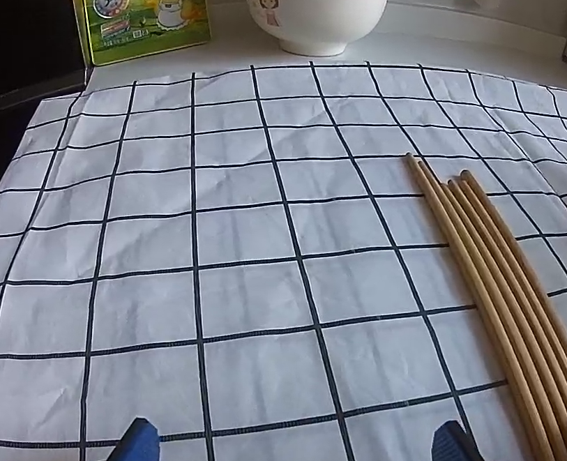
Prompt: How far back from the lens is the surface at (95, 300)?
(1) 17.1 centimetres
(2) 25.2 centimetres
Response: 1

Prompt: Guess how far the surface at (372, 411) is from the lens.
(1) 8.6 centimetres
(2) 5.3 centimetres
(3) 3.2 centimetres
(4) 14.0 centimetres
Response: 4

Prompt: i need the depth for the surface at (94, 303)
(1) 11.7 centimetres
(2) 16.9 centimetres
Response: 2

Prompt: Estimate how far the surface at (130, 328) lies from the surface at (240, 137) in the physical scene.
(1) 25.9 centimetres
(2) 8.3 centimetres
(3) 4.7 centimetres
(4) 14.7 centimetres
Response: 4

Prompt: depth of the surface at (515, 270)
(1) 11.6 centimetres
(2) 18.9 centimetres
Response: 2

